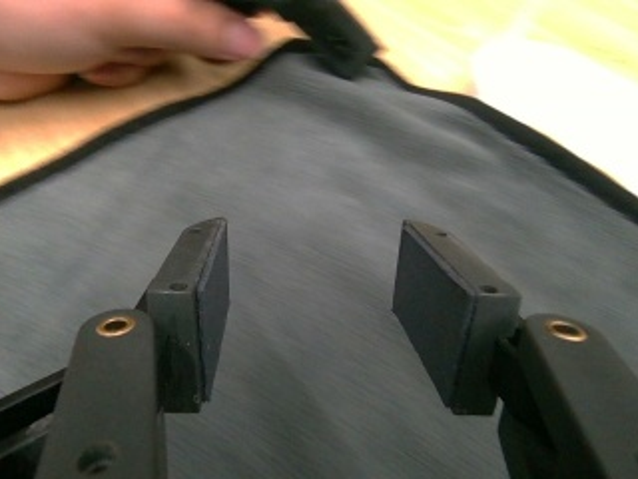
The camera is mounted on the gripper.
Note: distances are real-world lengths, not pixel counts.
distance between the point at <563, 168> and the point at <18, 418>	22 centimeters
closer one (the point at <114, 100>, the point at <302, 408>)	the point at <302, 408>
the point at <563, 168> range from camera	21 centimeters
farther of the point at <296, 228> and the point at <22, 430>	the point at <296, 228>
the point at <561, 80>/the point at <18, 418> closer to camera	the point at <18, 418>
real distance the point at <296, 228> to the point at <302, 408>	7 centimeters
